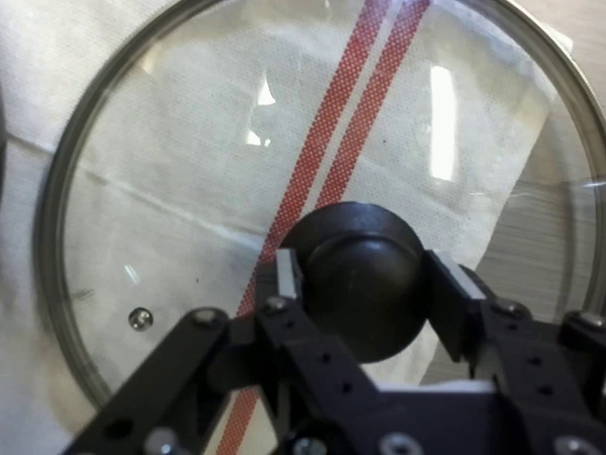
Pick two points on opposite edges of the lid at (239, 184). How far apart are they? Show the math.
Physical size ≈ 24.0 cm
Edge pixels: (39, 220), (603, 120)
Apparent size = √((603 - 39)² + (220 - 120)²) = 573 px
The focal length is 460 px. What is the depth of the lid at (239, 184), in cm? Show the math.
Depth = focal length × physical size / apparent size = 460 × 24.0 / 573 = 19.3 cm
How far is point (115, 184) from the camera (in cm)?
19.6
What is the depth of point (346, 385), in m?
0.088
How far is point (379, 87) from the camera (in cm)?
19.5
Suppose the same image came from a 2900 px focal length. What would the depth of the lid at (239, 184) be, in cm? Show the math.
Depth = focal length × physical size / apparent size = 2900 × 24.0 / 573 = 121.5 cm
